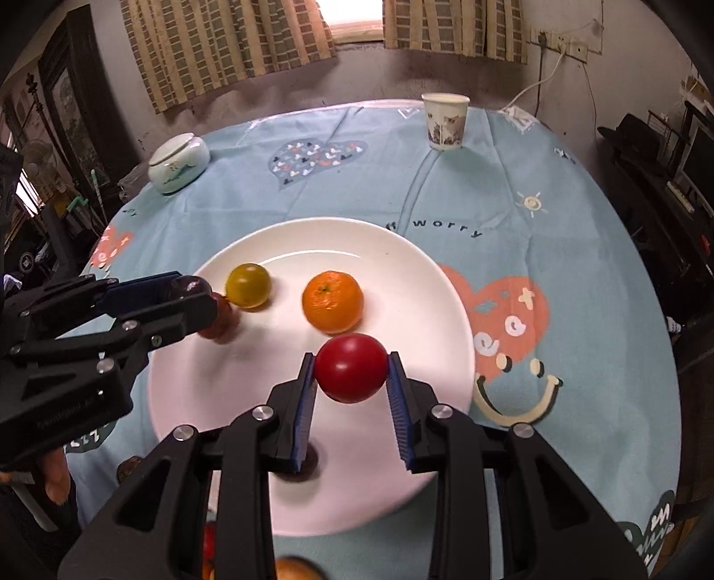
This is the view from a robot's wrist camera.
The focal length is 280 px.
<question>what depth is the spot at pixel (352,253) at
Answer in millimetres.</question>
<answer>It's roughly 243 mm from the lens.</answer>
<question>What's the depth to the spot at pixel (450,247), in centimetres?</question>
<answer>The camera is 24.9 cm from the spot at pixel (450,247).</answer>
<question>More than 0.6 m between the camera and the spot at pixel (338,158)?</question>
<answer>no</answer>
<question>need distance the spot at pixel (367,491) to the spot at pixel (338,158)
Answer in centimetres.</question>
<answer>Close to 40.8 cm.</answer>
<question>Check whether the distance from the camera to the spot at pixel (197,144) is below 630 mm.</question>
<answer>yes</answer>
